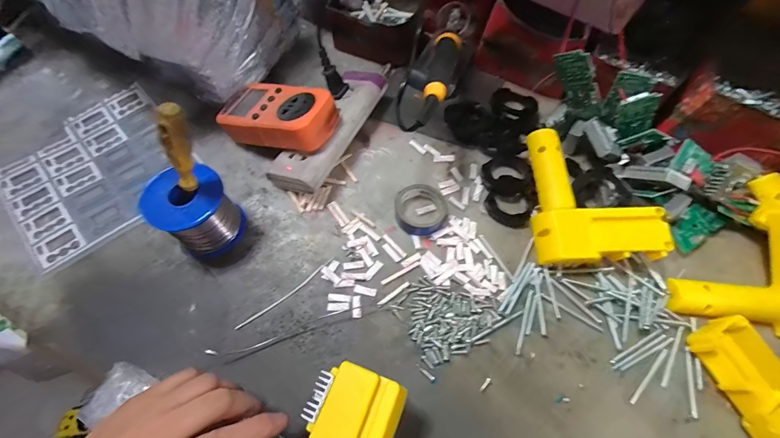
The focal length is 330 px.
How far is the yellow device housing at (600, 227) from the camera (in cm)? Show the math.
Edges: (529, 224), (669, 225)
Actual size ≈ 14.7 cm
Apparent size = sqrt((669 - 529)^2 + (225 - 224)^2) = 140 px
Distance = focal length * actual size / apparent size = 330 * 14.7 / 140 = 34.6 cm
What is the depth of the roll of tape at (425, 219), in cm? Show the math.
Edges: (394, 209), (448, 209)
Actual size ≈ 5.7 cm
Apparent size = 448 - 394 = 54 px
Distance = focal length * actual size / apparent size = 330 * 5.7 / 54 = 34.8 cm
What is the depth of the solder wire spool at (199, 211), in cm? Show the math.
Edges: (153, 176), (239, 240)
Actual size ≈ 9.8 cm
Apparent size = sqrt((239 - 153)^2 + (240 - 176)^2) = 107 px
Distance = focal length * actual size / apparent size = 330 * 9.8 / 107 = 30.2 cm
